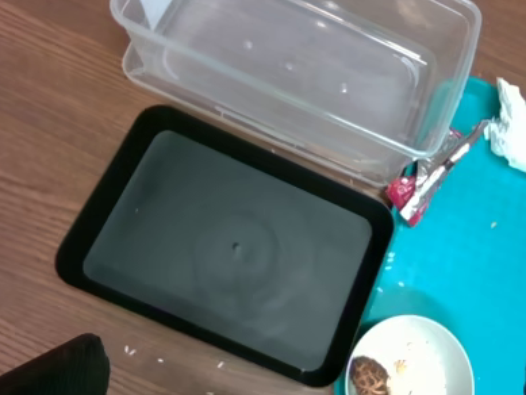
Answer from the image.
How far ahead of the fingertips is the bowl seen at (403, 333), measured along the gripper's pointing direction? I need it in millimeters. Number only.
264
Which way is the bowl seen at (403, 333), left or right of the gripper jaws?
right
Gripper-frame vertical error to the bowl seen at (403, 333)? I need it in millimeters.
233 down
